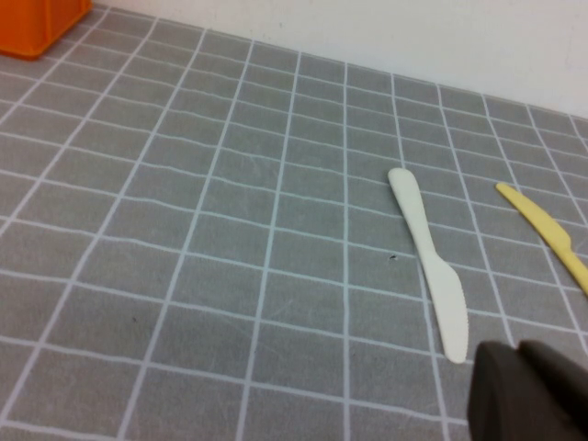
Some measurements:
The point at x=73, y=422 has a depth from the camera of 240 mm.
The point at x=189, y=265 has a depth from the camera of 321 mm.
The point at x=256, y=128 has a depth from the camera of 445 mm.
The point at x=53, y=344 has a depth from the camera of 265 mm.
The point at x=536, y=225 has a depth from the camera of 420 mm.
